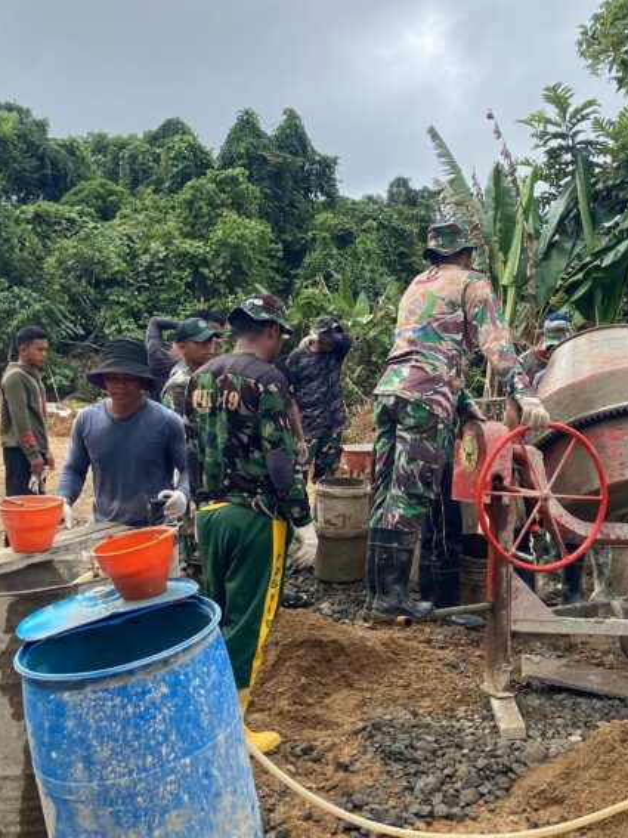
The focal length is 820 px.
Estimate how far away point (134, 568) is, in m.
2.256
